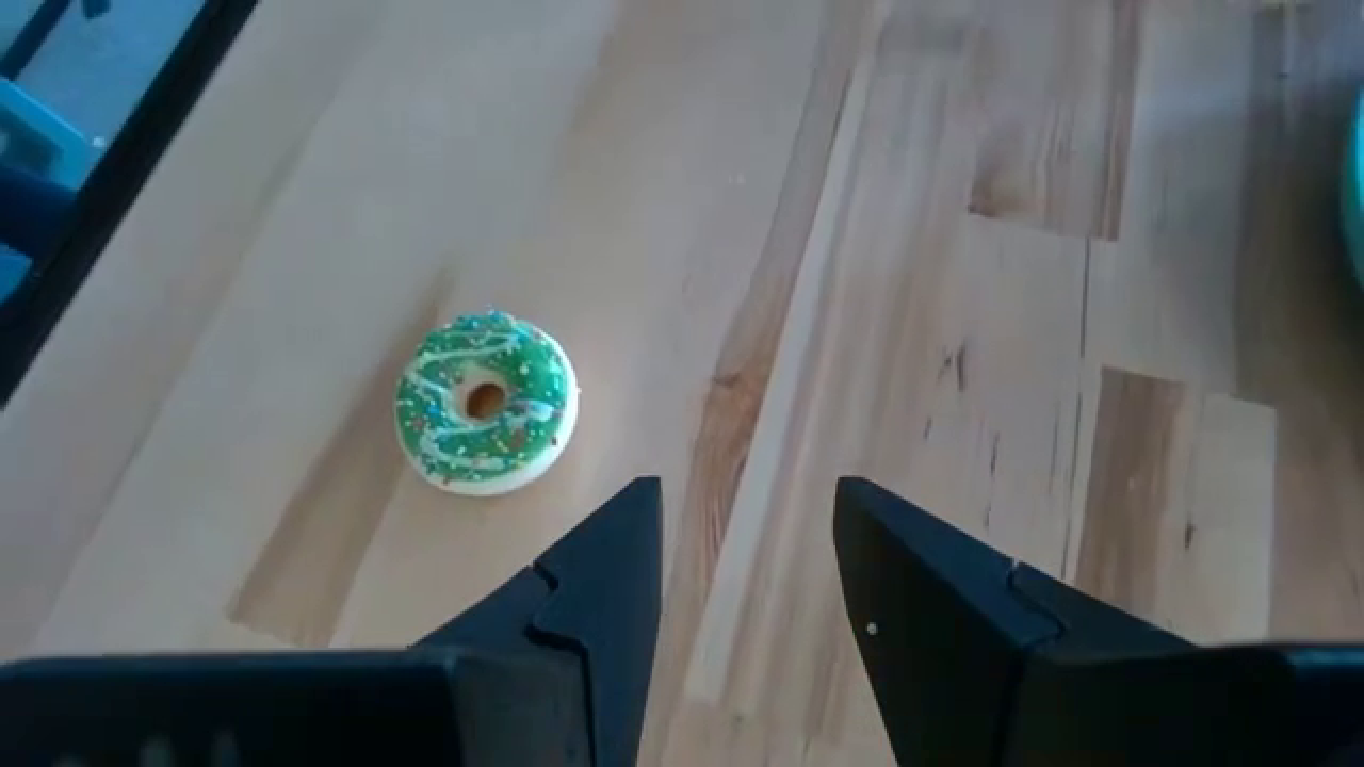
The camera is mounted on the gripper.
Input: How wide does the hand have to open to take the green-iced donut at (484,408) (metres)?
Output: Maybe 0.048 metres.
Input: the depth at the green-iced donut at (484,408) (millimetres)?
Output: Around 192 millimetres.
